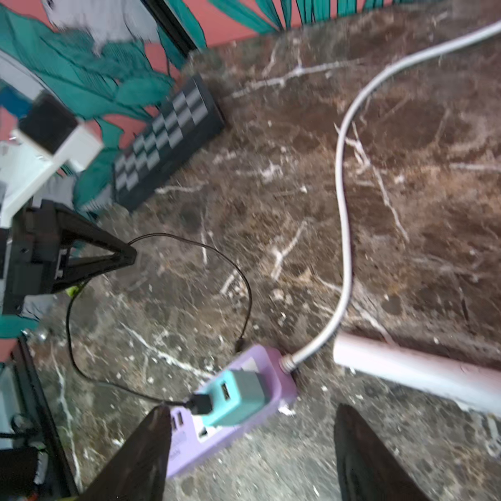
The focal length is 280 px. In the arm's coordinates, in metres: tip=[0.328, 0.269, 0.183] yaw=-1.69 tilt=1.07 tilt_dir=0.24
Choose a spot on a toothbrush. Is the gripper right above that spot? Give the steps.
Toothbrush: at (460, 381)
Spot straight below the gripper: (364, 422)
Gap right in the picture: about 0.068 m
Gap up in the picture: about 0.022 m
Picture right, in the arm's axes = (cos(yaw), sin(yaw)) = (cos(-1.69), sin(-1.69)) = (-0.119, -0.993)
Picture up, in the arm's axes = (-sin(yaw), cos(yaw)) = (0.993, -0.119)
Move = gap right * picture right + gap up * picture up = 0.068 * (-0.119, -0.993) + 0.022 * (0.993, -0.119) = (0.014, -0.070) m
New position = tip + move = (0.328, 0.269) + (0.014, -0.070) = (0.342, 0.199) m
Length of the move = sqrt(0.014^2 + (-0.070)^2) = 0.071 m
Lined up (within 0.02 m)? 0.071 >= 0.02, so no
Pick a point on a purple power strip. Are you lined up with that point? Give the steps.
Purple power strip: at (260, 366)
Spot straight below the gripper: (364, 422)
Gap right in the picture: about -0.075 m
Gap up in the picture: about 0.040 m
Picture right, in the arm's axes = (cos(yaw), sin(yaw)) = (cos(-1.69), sin(-1.69)) = (-0.119, -0.993)
Picture up, in the arm's axes = (-sin(yaw), cos(yaw)) = (0.993, -0.119)
Move = gap right * picture right + gap up * picture up = -0.075 * (-0.119, -0.993) + 0.040 * (0.993, -0.119) = (0.049, 0.070) m
New position = tip + move = (0.328, 0.269) + (0.049, 0.070) = (0.377, 0.339) m
Length of the move = sqrt(0.049^2 + 0.070^2) = 0.085 m
Lined up (within 0.02 m)? 0.085 >= 0.02, so no
